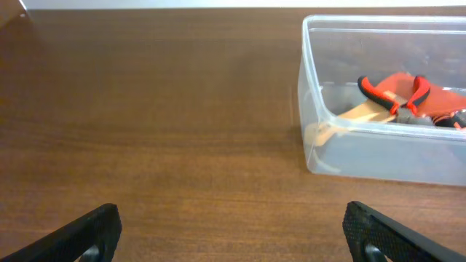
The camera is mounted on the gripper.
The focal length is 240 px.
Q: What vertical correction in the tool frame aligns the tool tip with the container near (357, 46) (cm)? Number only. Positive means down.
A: -3.7
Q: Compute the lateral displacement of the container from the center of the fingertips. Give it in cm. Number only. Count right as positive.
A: 16.4
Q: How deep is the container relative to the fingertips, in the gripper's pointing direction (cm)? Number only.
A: 25.9
